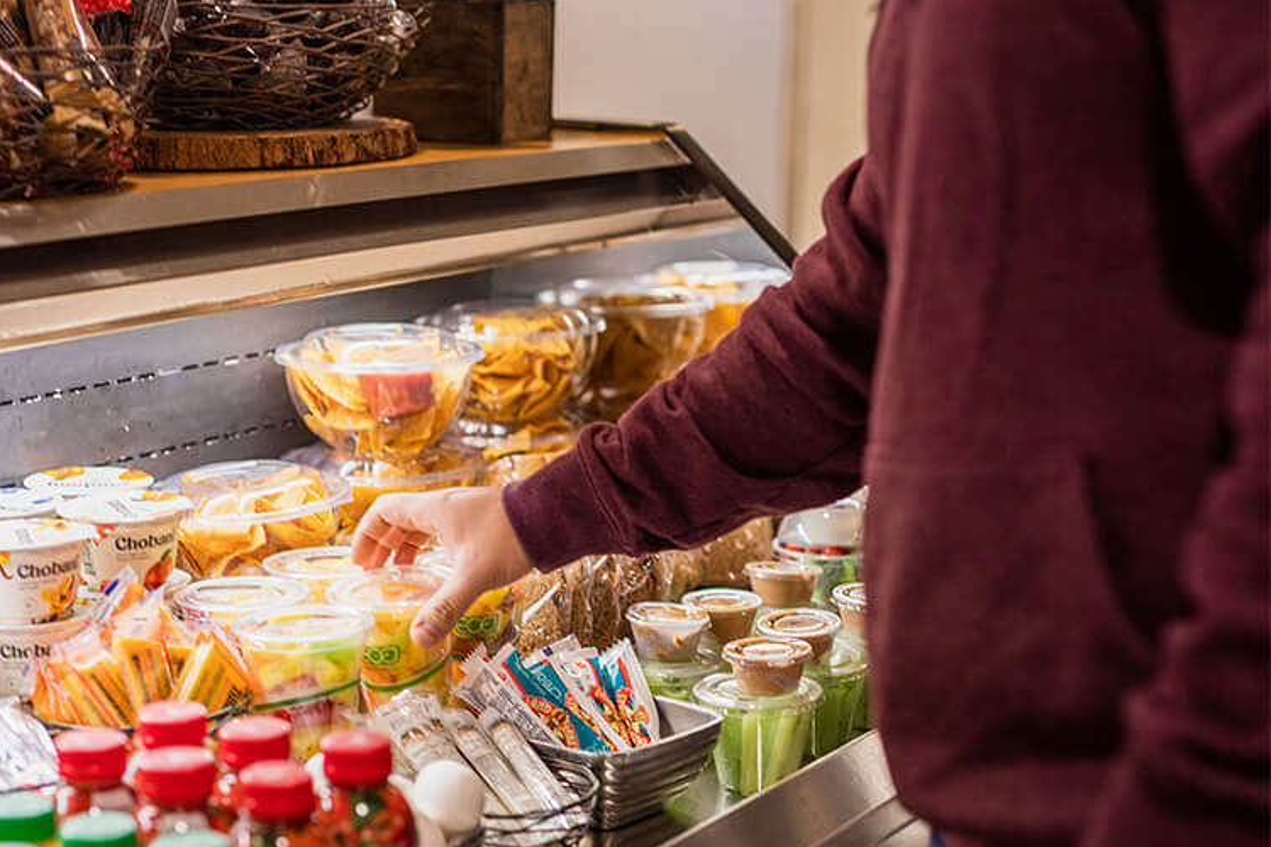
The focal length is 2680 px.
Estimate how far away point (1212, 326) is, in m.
1.54
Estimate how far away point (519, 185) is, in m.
2.25
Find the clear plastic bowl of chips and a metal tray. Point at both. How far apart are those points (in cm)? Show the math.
Clear plastic bowl of chips: at (378, 385), depth: about 232.8 cm
Metal tray: at (646, 764), depth: about 205.1 cm
Offset in the image plane: about 36.9 cm
Depth offset = 232.8 - 205.1 = 27.7 cm
Total distance = sqrt(offset in the image plane^2 + depth offset^2) = sqrt(36.9^2 + 27.7^2) = 46.1 cm
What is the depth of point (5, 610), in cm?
208.6
